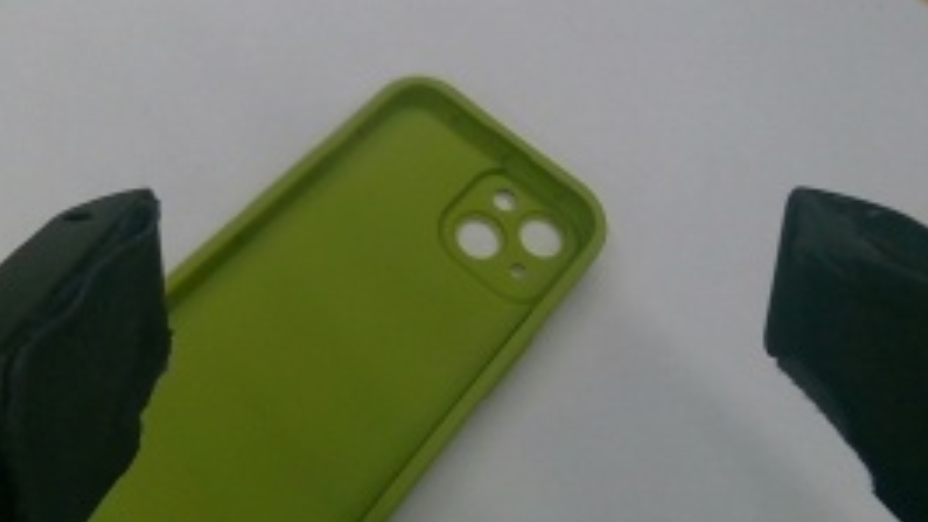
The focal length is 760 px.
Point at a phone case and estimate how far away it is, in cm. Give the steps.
Position in the image: (358, 303)
Edge pixels: (177, 269), (427, 468)
Span in the image = √((427 − 177)² + (468 − 269)²) = 320 px
Actual span ≈ 7.6 cm
Depth = focal length × actual span ÷ span in the image = 760 × 7.6 ÷ 320 = 18.1 cm
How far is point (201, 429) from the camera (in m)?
0.17
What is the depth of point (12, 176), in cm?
20.2
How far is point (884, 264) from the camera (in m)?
0.08
